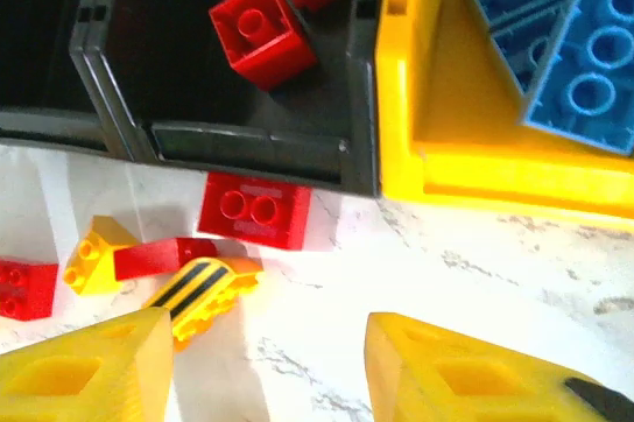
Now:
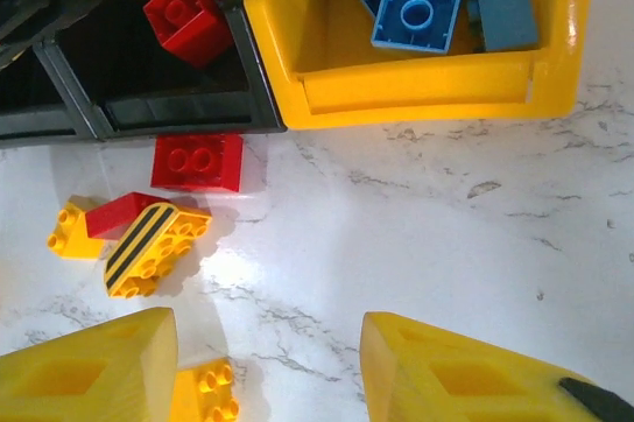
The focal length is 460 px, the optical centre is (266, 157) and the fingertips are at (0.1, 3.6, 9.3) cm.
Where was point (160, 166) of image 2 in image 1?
[210, 208]
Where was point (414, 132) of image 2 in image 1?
[533, 219]
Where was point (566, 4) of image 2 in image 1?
out of view
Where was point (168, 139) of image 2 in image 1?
[224, 177]
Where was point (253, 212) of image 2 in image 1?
[316, 276]
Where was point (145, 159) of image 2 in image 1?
[185, 183]
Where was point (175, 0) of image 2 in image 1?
[252, 10]
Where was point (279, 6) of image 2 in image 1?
[415, 61]
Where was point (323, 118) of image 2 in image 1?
[436, 198]
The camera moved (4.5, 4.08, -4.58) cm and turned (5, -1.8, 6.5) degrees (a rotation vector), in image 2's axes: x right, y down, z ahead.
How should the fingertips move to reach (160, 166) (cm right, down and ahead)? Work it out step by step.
In image 1: (210, 208)
Lens distortion: small
Corrected for the turn = (210, 208) rotated by (-5, 1.8, -6.5) degrees = (232, 254)
Shift in y = 254 − 166 = 88 px
Pixels from centre = 254 − 157 = 97 px
Depth = (focal length × move down − pixels from centre × move ahead) / shift = (460 × 4.08 − 97 × (-4.58)) / 88 = (1876.8 − (-444.26)) / 88 = 2321.06 / 88 = 26.4 cm
Right of the camera = (x − centre x) × depth / focal length = (160 − 266) × 26.4 / 460 = -6.1 cm
Down from the camera = (y − centre y) × depth / focal length = (166 − 157) × 26.4 / 460 = 0.5 cm
Offset = (right, down, depth) − fingertips = (-6.1, 0.5, 26.4) − (0.1, 3.6, 9.3) = (-6.2, -3.1, 17.1) cm
Would the fingertips close on that exact spot? no
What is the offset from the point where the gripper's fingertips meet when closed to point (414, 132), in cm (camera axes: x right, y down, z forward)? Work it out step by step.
In image 1: (533, 219)
Lens distortion: small
Corrected for the turn = (533, 219) rotated by (-5, 1.8, -6.5) degrees = (564, 229)
Shift in x = 564 − 414 = 150 px
Pixels from centre = 564 − 266 = 298 px
Depth = (focal length × move right − pixels from centre × move ahead) / shift = (460 × 4.5 − 298 × (-4.58)) / 150 = (2070 − (-1364.84)) / 150 = 3434.84 / 150 = 22.9 cm
Right of the camera = (x − centre x) × depth / focal length = (414 − 266) × 22.9 / 460 = 7.4 cm
Down from the camera = (y − centre y) × depth / focal length = (132 − 157) × 22.9 / 460 = -1.2 cm
Offset = (right, down, depth) − fingertips = (7.4, -1.2, 22.9) − (0.1, 3.6, 9.3) = (7.3, -4.8, 13.6) cm
Would the fingertips close on that exact spot? no
